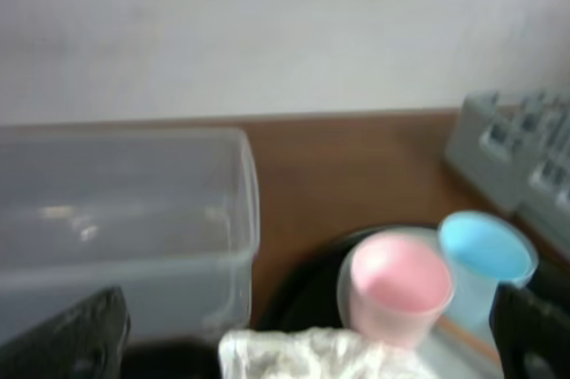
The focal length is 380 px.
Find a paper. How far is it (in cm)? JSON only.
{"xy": [301, 354], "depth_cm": 27.6}
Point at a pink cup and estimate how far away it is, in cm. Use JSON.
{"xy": [396, 285], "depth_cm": 29.9}
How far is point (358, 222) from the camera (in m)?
0.465
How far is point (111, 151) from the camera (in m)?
0.386
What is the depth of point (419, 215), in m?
0.487
